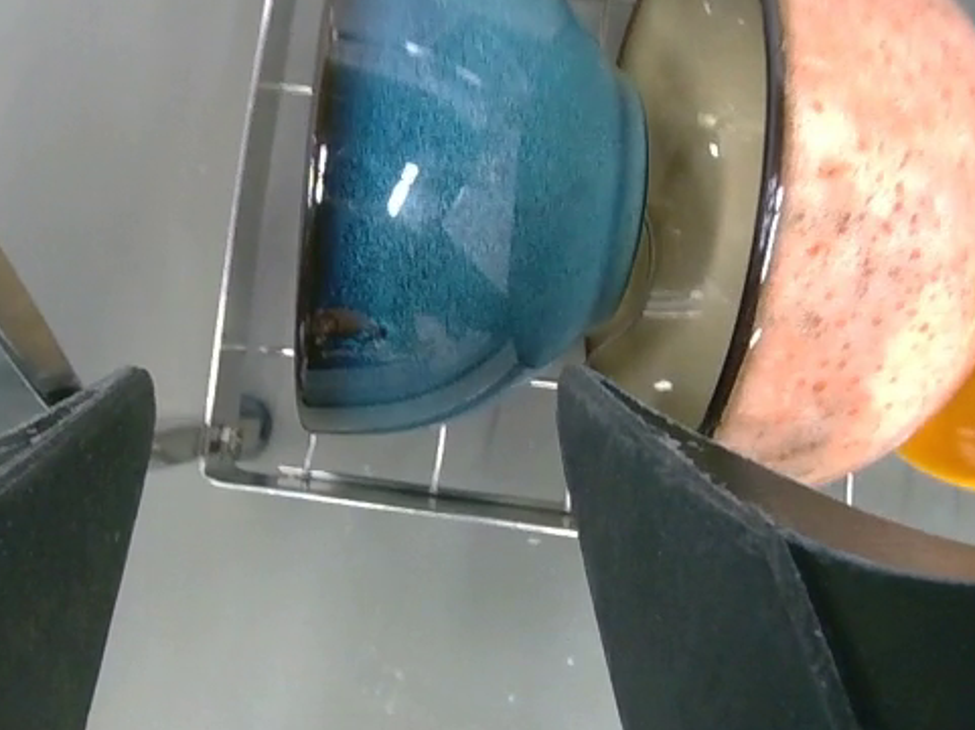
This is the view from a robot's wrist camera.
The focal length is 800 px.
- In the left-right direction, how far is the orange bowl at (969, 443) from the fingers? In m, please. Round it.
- 0.14m right
